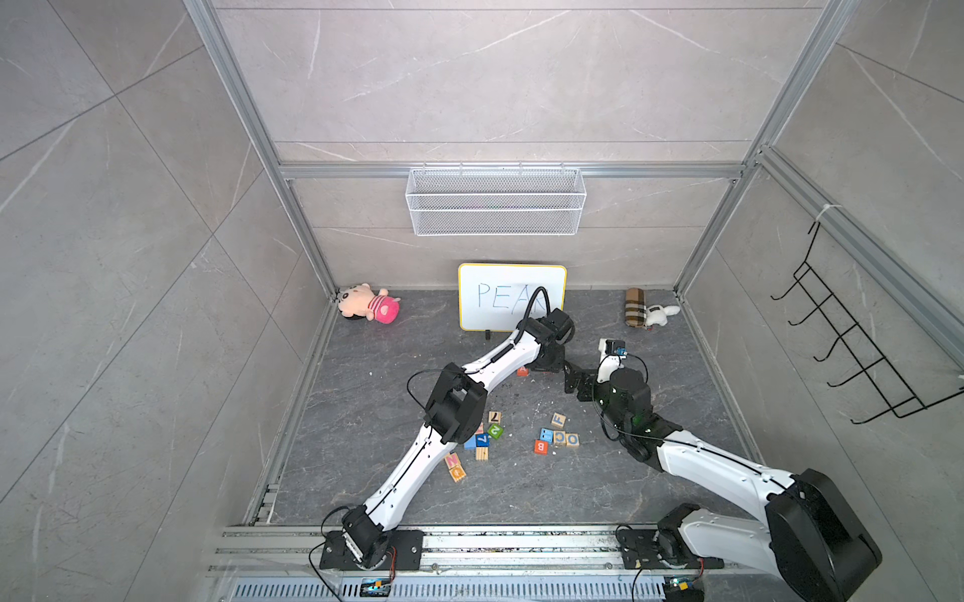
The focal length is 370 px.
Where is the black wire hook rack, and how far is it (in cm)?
(902, 401), 59.3 cm
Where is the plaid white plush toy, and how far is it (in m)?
(637, 314), 1.119 m
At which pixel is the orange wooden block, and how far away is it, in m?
(457, 473), 0.842 m
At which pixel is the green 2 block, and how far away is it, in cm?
(495, 431), 90.6 cm
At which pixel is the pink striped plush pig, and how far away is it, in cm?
(359, 300), 110.9 cm
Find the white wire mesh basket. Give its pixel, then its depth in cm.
(436, 207), 95.5 cm
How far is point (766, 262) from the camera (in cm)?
91.0
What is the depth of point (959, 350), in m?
0.514
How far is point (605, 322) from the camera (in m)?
1.143
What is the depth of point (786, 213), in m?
0.846
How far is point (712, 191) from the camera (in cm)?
100.5
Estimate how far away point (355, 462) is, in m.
0.872
